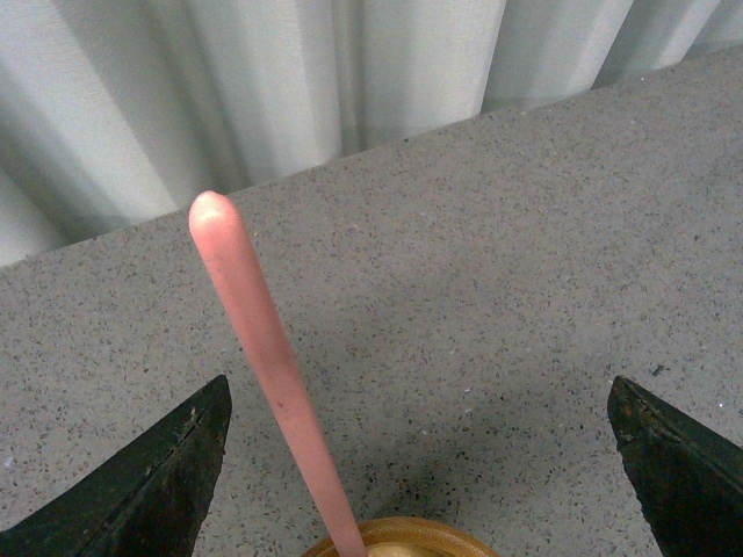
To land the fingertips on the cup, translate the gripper 0.1 centimeters to the left, 4.9 centimeters down and 0.4 centimeters back.
